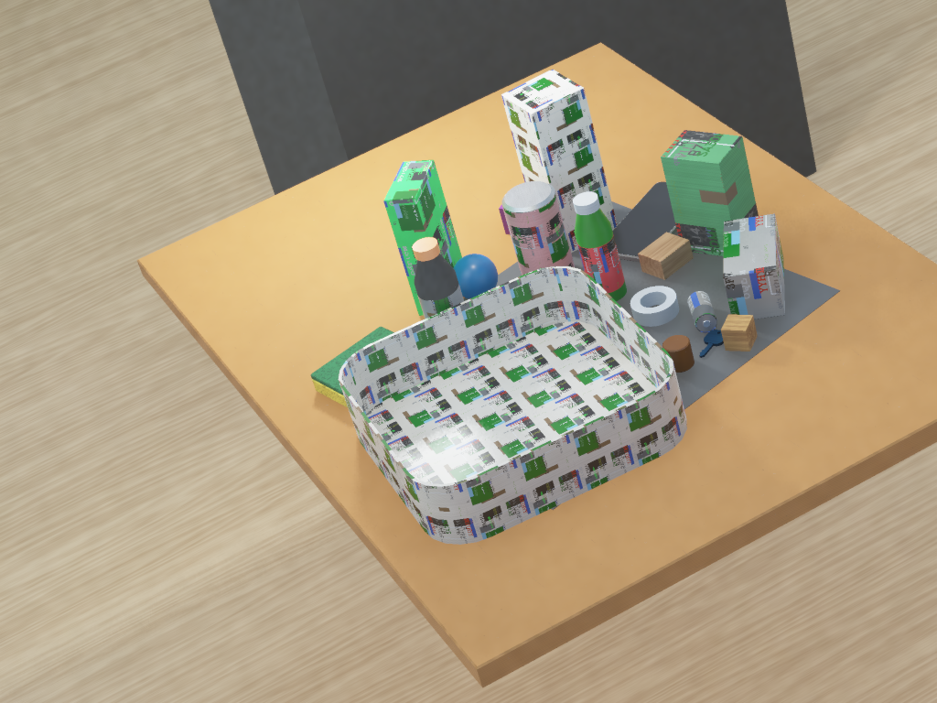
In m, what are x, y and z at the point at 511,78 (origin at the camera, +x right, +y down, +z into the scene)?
(0.070, -0.447, 3.815)

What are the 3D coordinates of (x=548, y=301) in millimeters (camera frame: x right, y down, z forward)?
(95, -59, 2764)

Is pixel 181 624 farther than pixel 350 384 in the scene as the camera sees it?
Yes

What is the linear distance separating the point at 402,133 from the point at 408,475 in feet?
4.521

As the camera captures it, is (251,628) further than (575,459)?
Yes

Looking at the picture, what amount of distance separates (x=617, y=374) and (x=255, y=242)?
66.1cm

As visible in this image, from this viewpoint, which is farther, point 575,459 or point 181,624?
point 181,624

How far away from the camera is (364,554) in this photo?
362.0 centimetres

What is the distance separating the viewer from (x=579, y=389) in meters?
2.663

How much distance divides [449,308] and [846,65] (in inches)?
77.74

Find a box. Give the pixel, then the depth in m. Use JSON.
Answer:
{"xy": [420, 216], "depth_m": 2.778}

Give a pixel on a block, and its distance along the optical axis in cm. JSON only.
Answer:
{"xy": [665, 255], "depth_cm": 279.9}

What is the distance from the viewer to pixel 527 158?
2869mm

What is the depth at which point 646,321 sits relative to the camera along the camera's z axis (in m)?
2.733

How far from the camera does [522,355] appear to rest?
108.10 inches

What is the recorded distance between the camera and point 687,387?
2.622 meters

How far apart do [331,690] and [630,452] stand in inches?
40.18

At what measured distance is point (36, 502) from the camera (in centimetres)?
394.6

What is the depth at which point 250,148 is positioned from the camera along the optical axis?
4.786 meters
